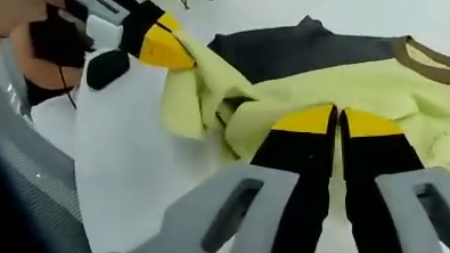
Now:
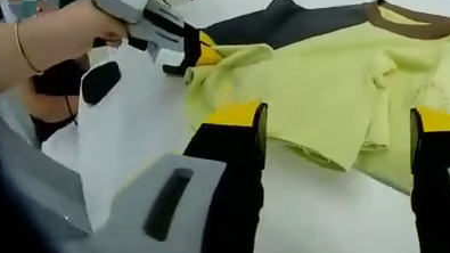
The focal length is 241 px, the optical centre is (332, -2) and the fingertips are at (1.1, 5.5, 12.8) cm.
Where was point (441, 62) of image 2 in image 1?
out of view
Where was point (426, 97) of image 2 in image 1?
[442, 145]
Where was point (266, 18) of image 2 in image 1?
[294, 37]
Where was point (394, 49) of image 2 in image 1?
[418, 91]
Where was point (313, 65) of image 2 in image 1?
[340, 95]
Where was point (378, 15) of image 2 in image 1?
[405, 52]
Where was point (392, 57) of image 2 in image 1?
[415, 99]
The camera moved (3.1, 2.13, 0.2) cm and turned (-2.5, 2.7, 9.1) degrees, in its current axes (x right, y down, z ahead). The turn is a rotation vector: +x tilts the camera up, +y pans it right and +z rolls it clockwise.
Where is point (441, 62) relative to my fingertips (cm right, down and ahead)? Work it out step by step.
In image 1: out of view, so can't triangulate
Estimated depth ≈ 20.5 cm
Right of the camera ≈ 10.3 cm
Down from the camera ≈ 6.0 cm
From the fingertips = (right, down, depth) - fingertips = (10.3, 6.0, 20.5) - (1.1, 5.5, 12.8) = (9.2, 0.5, 7.7) cm
Would closing now pinch that exact spot? no
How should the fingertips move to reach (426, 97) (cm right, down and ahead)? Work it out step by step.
In image 1: (442, 145)
Lens distortion: too large to triangulate
Estimated depth ≈ 18.3 cm
Right of the camera ≈ 8.1 cm
Down from the camera ≈ 8.5 cm
From the fingertips = (right, down, depth) - fingertips = (8.1, 8.5, 18.3) - (1.1, 5.5, 12.8) = (7.0, 3.0, 5.5) cm
Would closing now pinch that exact spot? no
